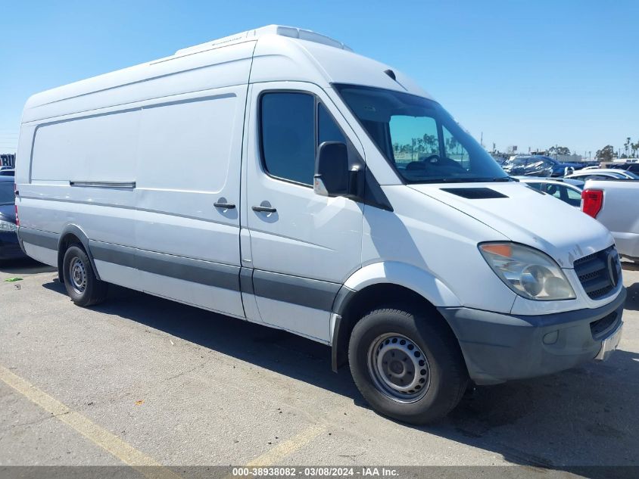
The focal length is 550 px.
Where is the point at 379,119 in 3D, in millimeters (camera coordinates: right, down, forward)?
(457, -914, 4176)

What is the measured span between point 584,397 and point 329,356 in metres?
2.22

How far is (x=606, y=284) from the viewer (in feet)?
12.5

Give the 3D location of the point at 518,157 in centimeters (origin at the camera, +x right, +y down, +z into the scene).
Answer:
(1528, -627, 4217)

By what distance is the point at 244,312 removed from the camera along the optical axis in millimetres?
4828

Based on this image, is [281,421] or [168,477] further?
[281,421]

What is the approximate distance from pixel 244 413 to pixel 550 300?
2.28 metres

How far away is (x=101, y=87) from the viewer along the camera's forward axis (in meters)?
6.40

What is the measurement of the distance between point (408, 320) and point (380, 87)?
196 cm

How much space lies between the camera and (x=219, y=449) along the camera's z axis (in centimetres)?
356

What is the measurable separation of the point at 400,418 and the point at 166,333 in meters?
3.10

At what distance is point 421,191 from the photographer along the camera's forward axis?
12.2 ft

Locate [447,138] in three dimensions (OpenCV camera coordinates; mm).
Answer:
(1087, -858, 4688)

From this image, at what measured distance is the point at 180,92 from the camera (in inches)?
208

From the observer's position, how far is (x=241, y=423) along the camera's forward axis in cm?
391

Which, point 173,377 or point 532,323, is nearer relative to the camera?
point 532,323

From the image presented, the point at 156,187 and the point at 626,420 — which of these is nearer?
the point at 626,420

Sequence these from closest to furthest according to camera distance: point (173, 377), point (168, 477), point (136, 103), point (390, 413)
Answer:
point (168, 477) < point (390, 413) < point (173, 377) < point (136, 103)

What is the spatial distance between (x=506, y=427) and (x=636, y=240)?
4.07 m

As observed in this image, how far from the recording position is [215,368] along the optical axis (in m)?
4.95

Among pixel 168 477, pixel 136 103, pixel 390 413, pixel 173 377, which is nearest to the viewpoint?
pixel 168 477

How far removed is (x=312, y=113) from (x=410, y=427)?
2.43 meters

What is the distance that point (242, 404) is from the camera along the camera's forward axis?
4214mm
